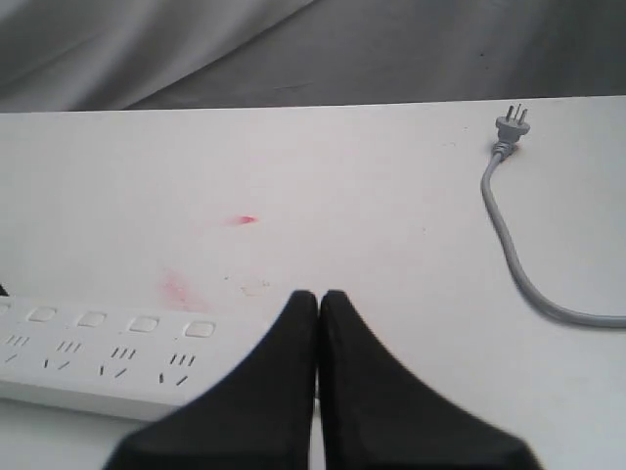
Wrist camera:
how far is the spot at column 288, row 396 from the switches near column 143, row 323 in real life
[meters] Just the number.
0.298
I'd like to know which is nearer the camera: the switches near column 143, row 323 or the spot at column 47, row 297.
switches near column 143, row 323
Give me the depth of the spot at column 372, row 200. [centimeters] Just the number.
47.3
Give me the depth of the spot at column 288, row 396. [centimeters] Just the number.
7.0
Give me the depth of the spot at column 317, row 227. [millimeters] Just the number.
445
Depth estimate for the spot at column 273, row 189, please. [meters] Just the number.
0.514
